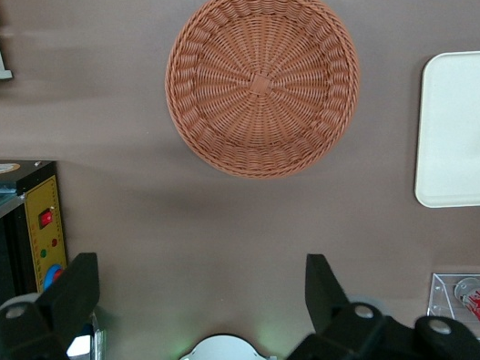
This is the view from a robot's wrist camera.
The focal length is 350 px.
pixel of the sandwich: can't see any sandwich
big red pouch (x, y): no big red pouch in view
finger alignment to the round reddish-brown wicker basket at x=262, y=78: right by 6.6 cm, up by 9.1 cm
